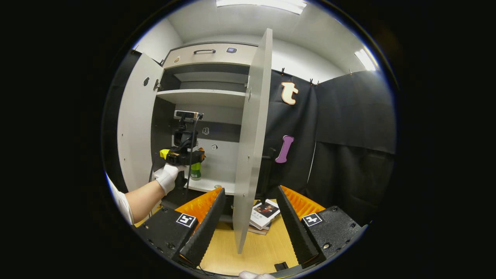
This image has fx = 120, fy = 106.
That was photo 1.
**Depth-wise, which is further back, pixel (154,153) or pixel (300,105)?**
Pixel (300,105).

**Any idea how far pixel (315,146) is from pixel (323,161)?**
About 0.204 meters.

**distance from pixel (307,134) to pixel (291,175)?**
About 0.507 meters.

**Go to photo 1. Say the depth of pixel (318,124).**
About 1.007 meters.

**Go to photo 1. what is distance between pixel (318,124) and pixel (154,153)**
About 1.348 meters.

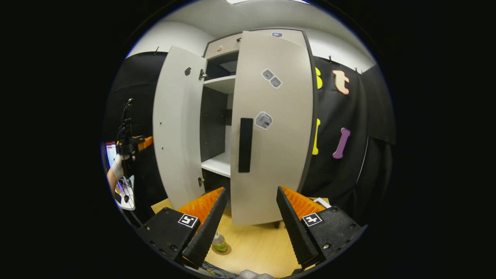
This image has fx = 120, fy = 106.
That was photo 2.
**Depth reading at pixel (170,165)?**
About 0.408 meters.

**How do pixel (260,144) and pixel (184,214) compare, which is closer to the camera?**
Pixel (184,214).

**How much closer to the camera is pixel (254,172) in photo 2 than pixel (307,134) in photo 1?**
0.728 meters.

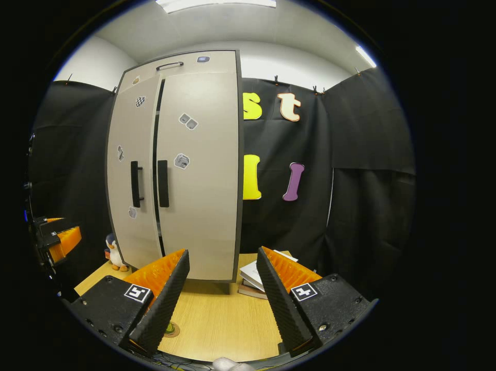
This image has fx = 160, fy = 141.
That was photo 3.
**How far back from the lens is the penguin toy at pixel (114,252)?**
About 0.466 meters.

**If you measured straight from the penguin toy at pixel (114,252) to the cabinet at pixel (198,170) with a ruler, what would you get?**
About 0.666 meters.

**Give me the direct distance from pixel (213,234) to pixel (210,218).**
About 0.054 meters.

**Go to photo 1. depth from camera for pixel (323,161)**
About 0.951 meters.

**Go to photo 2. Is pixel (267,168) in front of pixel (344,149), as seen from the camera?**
Yes.

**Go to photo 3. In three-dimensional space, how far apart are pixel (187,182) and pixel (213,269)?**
About 0.313 meters.

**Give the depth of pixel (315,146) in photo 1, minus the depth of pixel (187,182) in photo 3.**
0.699 meters.

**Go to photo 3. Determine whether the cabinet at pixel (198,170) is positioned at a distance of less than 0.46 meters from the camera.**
Yes.

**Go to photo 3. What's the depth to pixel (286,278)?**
About 0.091 meters.

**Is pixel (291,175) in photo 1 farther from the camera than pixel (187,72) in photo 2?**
Yes.

